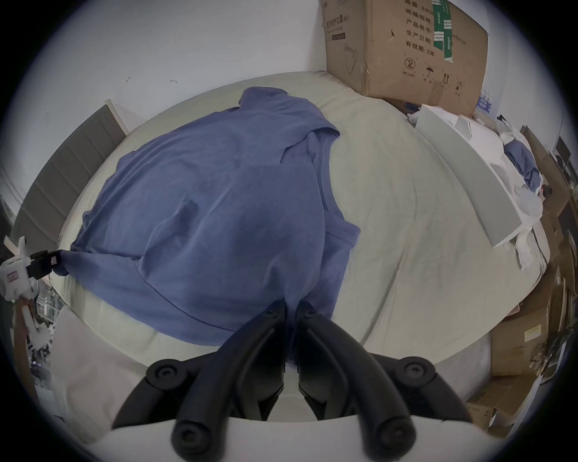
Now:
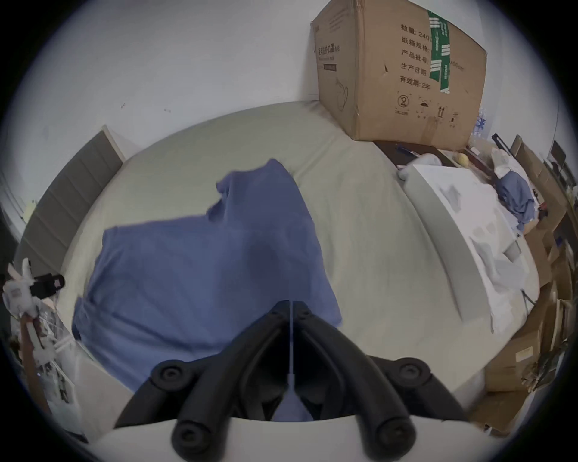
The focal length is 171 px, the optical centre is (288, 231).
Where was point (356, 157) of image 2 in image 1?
[367, 104]
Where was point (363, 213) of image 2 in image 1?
[379, 138]
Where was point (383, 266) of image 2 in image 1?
[408, 177]
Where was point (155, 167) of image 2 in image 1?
[161, 127]
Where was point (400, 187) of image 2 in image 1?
[412, 127]
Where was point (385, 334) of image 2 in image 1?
[426, 241]
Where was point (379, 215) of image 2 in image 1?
[396, 141]
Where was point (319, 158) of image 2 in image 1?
[331, 102]
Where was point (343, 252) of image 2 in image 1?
[365, 162]
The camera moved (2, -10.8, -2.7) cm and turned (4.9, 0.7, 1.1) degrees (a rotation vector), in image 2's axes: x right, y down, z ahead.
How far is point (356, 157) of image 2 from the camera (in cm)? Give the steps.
Same point in image 1: (367, 104)
Lens distortion: too large to triangulate
Estimated depth ~ 38.0 cm
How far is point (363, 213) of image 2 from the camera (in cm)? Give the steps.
Same point in image 1: (379, 138)
Lens distortion: too large to triangulate
Estimated depth ~ 27.6 cm
